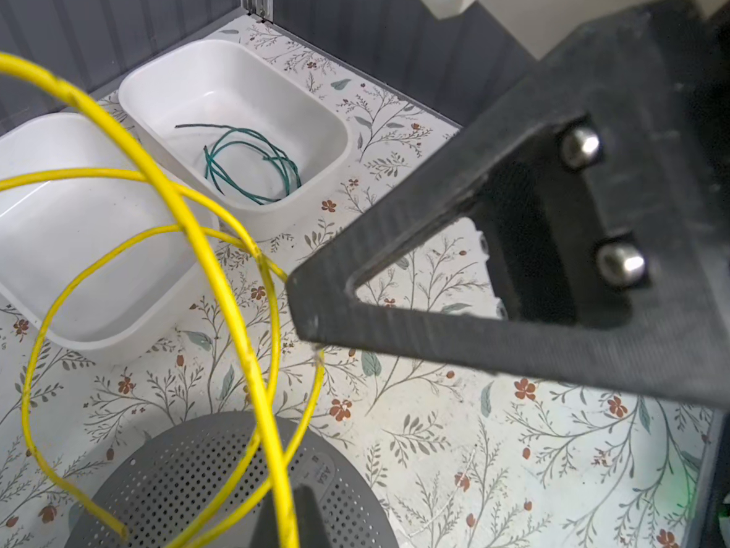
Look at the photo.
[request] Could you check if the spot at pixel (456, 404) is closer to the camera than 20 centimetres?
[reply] nope
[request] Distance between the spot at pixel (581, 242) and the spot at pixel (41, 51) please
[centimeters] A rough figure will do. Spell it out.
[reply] fifty-nine centimetres
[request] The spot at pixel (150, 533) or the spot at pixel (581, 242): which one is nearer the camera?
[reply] the spot at pixel (581, 242)
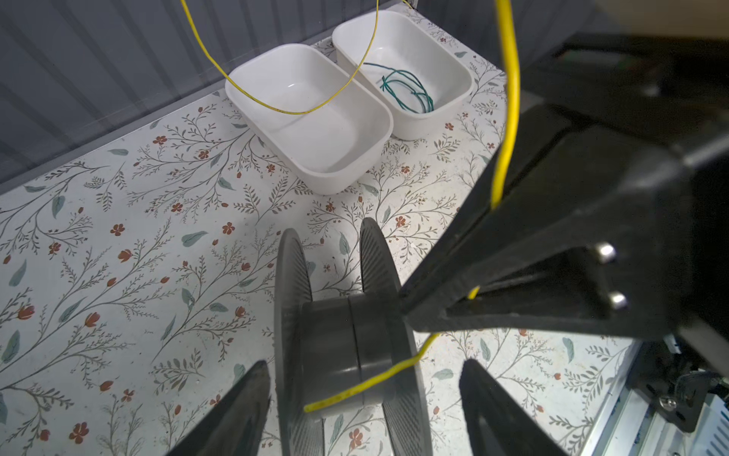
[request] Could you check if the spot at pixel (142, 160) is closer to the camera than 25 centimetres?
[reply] nope
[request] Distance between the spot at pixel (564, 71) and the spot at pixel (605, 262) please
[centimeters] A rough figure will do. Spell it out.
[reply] six centimetres
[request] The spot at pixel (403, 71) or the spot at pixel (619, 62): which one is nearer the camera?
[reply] the spot at pixel (619, 62)
